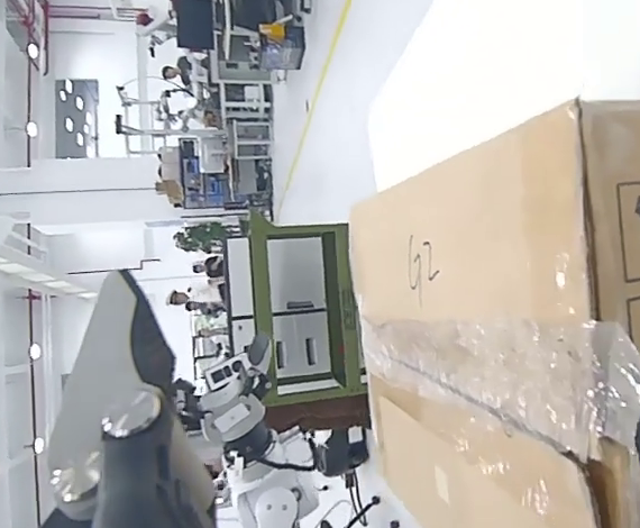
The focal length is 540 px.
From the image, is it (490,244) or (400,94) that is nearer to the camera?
(490,244)

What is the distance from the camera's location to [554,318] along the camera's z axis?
18.9cm

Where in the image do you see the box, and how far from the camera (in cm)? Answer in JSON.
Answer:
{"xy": [506, 217], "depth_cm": 21.5}

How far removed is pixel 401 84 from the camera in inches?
31.00

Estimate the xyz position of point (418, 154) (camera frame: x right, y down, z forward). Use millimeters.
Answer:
(129, -151, 740)

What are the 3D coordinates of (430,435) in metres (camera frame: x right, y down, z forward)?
(0.067, 0.110, 0.337)

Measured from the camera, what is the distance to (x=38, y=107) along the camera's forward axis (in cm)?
681.7

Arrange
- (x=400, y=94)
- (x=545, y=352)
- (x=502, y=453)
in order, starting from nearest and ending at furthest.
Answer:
(x=545, y=352) → (x=502, y=453) → (x=400, y=94)

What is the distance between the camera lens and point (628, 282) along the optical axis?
16.2 centimetres

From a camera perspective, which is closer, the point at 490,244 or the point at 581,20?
the point at 490,244

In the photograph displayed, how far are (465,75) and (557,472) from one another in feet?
1.58

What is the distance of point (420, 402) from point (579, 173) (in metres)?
0.23

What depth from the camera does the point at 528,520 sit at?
221 millimetres

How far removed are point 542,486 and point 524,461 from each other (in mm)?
14

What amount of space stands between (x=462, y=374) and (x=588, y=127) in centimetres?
15.5

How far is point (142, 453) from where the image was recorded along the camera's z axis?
0.09m

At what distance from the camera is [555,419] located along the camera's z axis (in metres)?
0.20

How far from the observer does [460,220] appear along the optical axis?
258 mm
